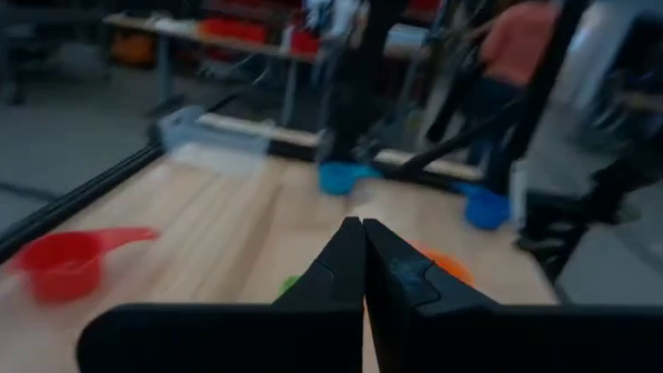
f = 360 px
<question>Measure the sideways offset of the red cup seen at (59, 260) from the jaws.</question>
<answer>Left by 32.7 cm</answer>
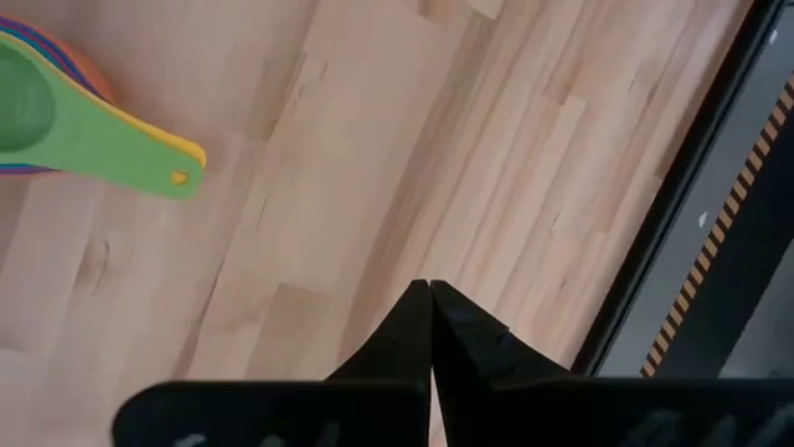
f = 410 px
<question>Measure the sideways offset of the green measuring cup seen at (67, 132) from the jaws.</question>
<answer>Left by 18.7 cm</answer>
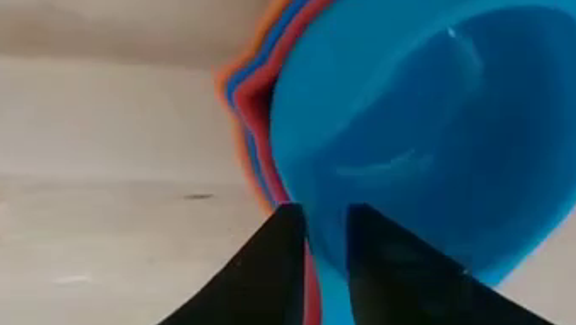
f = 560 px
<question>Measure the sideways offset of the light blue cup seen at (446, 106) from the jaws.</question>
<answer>Right by 3.0 cm</answer>
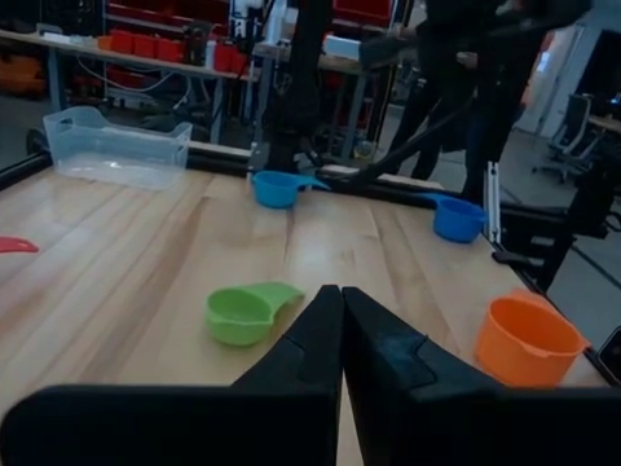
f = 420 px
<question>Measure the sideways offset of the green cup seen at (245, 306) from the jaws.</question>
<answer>Left by 7.1 cm</answer>
